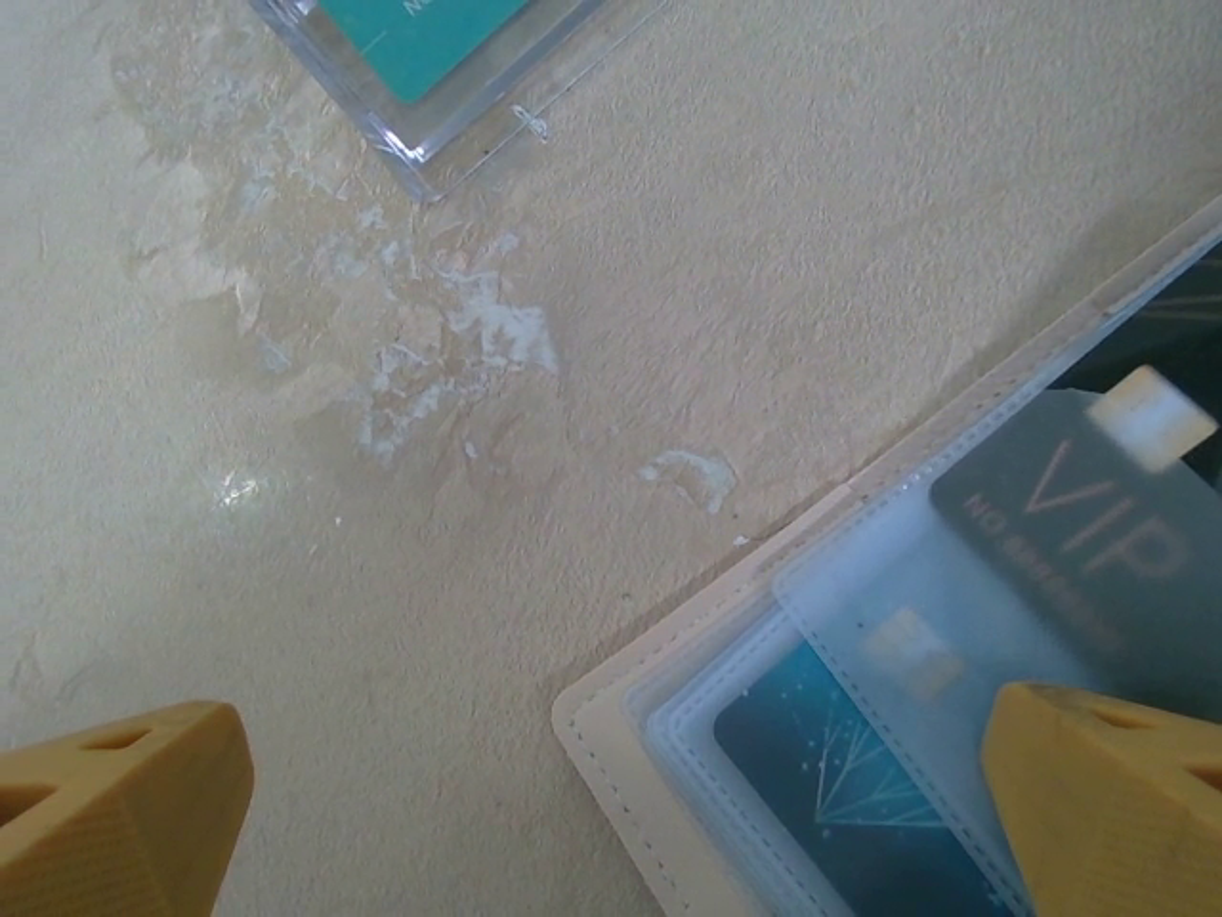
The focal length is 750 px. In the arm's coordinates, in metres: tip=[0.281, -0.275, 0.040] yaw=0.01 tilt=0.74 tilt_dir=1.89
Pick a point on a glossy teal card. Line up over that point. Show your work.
Glossy teal card: at (413, 39)
Spot straight below the gripper: (648, 709)
Gap right in the picture ≈ -0.041 m
Gap up in the picture ≈ 0.118 m
Picture right, in the arm's axes = (cos(yaw), sin(yaw)) = (cos(0.01), sin(0.01)) = (1.000, 0.010)
Picture up, in the arm's axes = (-sin(yaw), cos(yaw)) = (-0.010, 1.000)
Move = gap right · picture right + gap up · picture up = -0.041 · (1.000, 0.010) + 0.118 · (-0.010, 1.000) = (-0.042, 0.118) m
Target = tip + move = (0.281, -0.275) + (-0.042, 0.118) = (0.239, -0.157) m
Length of the move = √((-0.042)² + 0.118²) = 0.125 m
Already lined up (within 0.02 m)? 0.125 ≥ 0.02, so no
